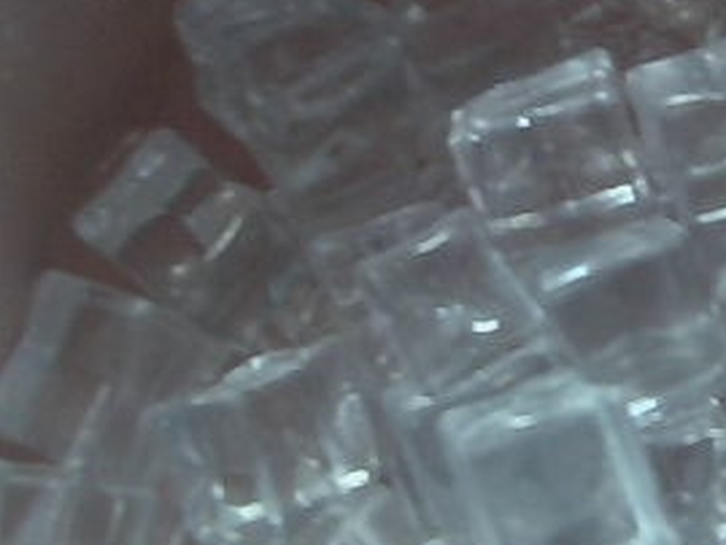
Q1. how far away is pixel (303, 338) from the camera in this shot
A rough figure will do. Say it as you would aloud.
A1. eighteen centimetres

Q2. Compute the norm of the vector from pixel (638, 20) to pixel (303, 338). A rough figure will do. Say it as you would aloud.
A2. six centimetres

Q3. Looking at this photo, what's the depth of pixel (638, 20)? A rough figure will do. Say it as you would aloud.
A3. seventeen centimetres

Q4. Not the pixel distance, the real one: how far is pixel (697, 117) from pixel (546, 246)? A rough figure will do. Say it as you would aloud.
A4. three centimetres

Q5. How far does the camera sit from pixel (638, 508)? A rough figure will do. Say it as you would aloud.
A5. fifteen centimetres

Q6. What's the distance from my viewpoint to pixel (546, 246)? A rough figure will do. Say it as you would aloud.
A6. seventeen centimetres

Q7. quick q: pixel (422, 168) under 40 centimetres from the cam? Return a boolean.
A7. true

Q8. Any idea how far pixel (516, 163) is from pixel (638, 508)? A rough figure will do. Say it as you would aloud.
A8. five centimetres

